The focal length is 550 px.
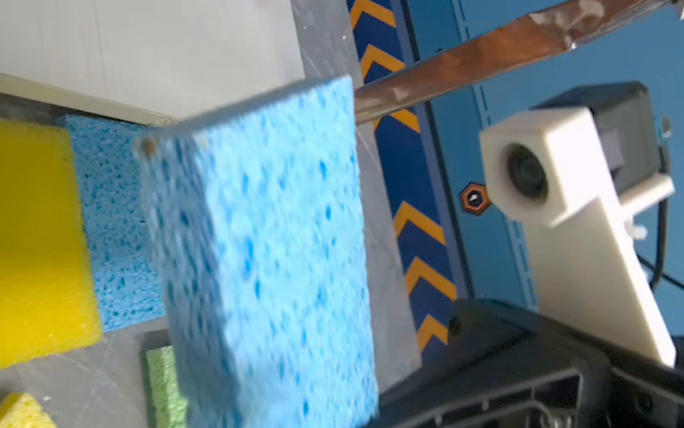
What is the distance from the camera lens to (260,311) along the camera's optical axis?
0.10 meters

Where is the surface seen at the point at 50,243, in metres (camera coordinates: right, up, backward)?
(-0.154, -0.014, -0.273)

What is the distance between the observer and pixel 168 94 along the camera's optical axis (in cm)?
31.5

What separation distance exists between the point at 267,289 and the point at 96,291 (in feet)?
0.75

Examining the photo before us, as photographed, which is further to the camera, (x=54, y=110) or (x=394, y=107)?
(x=394, y=107)

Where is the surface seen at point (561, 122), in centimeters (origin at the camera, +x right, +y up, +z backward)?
(6.6, 2.6, -17.5)

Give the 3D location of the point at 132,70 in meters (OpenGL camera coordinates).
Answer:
(-0.117, 0.074, -0.291)

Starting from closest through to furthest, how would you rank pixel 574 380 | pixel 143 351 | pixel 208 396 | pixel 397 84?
1. pixel 208 396
2. pixel 574 380
3. pixel 143 351
4. pixel 397 84

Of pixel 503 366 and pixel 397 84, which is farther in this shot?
pixel 397 84

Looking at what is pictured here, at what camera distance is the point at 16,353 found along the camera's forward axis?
245mm

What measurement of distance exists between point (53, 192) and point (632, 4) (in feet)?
1.19

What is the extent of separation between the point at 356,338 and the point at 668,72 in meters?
0.72

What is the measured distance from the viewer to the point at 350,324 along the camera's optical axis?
155 mm

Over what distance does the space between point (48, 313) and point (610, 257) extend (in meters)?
0.25

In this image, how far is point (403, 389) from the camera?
184 millimetres

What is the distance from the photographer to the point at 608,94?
0.18m

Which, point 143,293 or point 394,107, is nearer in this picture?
point 143,293

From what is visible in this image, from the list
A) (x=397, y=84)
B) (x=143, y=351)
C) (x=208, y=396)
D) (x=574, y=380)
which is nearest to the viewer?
(x=208, y=396)

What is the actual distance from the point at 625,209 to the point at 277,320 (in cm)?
12.9

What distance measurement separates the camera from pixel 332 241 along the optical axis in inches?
5.48

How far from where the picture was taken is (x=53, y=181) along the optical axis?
281mm

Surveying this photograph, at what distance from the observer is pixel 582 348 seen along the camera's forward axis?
188 mm

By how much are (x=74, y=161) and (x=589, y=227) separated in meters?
0.26
